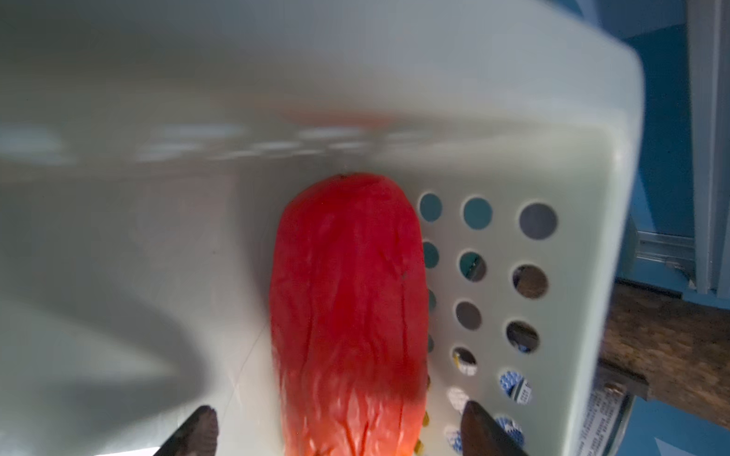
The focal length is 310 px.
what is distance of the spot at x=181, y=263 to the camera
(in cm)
Estimated at 8.5 cm.

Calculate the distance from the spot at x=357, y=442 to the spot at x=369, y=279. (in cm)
4.1 cm or so.

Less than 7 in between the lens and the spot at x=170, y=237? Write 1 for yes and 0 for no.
1

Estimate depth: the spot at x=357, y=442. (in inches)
It's roughly 3.3 in from the lens.

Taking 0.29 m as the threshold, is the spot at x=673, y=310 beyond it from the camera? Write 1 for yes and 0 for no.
0

